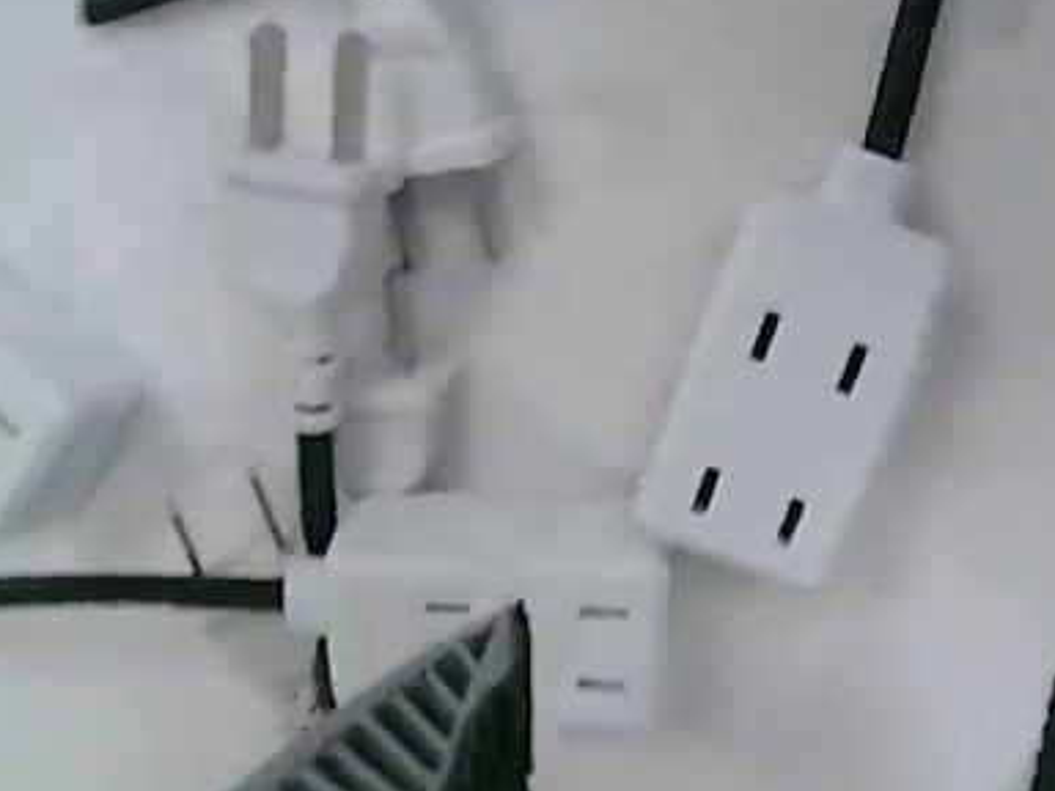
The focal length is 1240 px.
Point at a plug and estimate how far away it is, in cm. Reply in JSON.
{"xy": [806, 361], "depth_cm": 17.6}
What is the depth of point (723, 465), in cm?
18.3
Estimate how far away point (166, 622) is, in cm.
23.1
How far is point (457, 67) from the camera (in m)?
0.188
